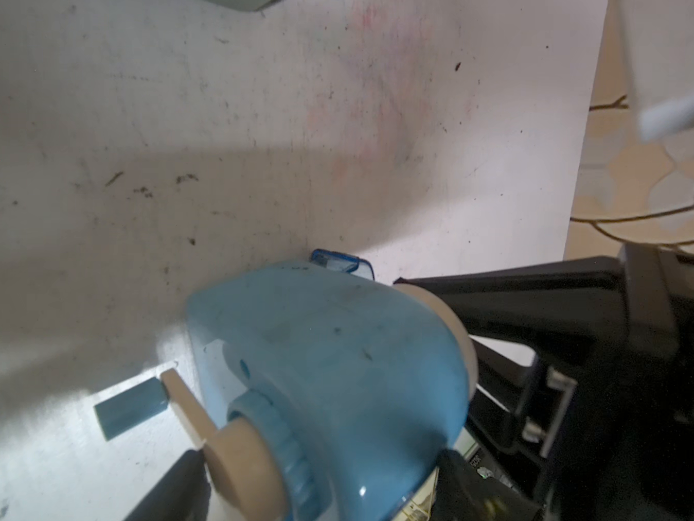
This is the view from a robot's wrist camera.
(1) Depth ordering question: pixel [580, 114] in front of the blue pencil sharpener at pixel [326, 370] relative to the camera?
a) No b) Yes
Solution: a
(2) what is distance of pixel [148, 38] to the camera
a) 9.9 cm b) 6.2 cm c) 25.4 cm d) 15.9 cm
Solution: a
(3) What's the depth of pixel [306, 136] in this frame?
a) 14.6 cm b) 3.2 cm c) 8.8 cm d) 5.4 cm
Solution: a
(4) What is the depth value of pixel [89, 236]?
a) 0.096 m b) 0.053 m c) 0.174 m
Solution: a
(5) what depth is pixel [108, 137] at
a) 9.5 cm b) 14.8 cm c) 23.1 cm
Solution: a
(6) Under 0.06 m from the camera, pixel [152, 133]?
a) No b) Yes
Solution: a
